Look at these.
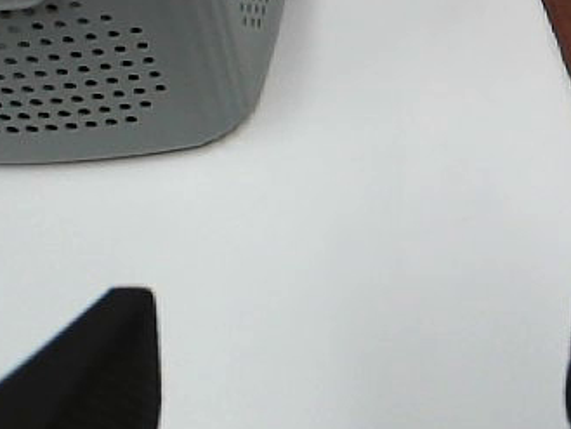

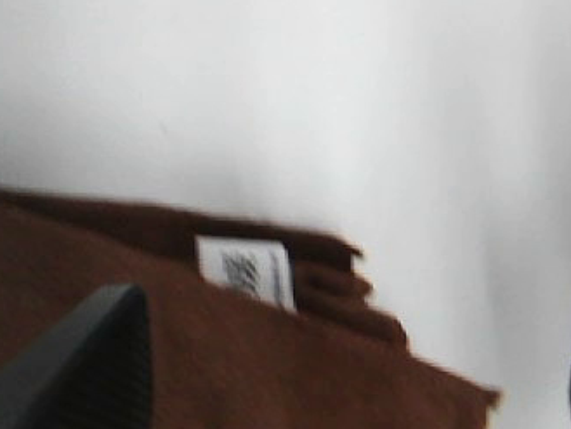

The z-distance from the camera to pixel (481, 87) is 33.9 cm.
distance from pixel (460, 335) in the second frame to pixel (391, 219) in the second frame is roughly 5.2 cm
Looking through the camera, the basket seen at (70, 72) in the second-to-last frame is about 41.4 cm away.
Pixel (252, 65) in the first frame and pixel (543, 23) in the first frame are 17.6 cm apart.
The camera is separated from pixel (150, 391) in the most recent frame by 12.5 cm.
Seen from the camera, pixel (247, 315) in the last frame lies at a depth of 23.0 cm.
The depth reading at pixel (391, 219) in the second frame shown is 31.0 cm.
